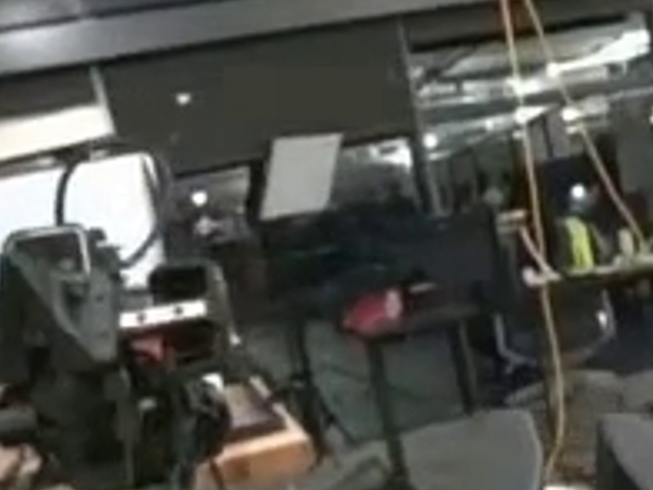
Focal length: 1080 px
- Say the depth of point (141,361). Round it.
- 0.7 meters, roughly.
- Which is at a greater distance from the camera, point (198,421) or point (311,298)?
- Point (311,298) is the more distant one.
- Where along the depth axis is point (548,368), counting from the camera? Round it.
- Roughly 4.4 meters from the viewpoint.
- Guess how far point (398,408) is from the lens. Round it.
- Roughly 4.3 meters.
